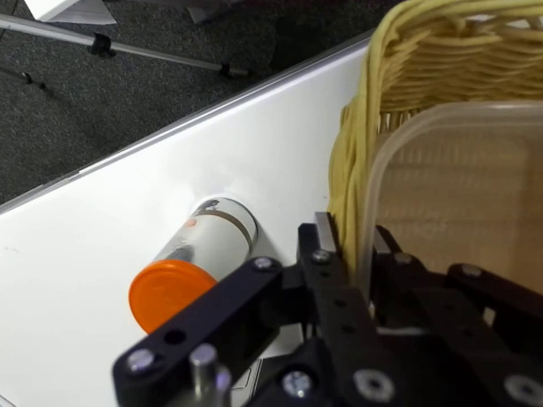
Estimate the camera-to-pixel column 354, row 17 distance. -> About 1097 mm.
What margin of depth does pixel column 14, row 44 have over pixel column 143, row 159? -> Roughly 902 mm.
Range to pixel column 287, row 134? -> 353 mm.
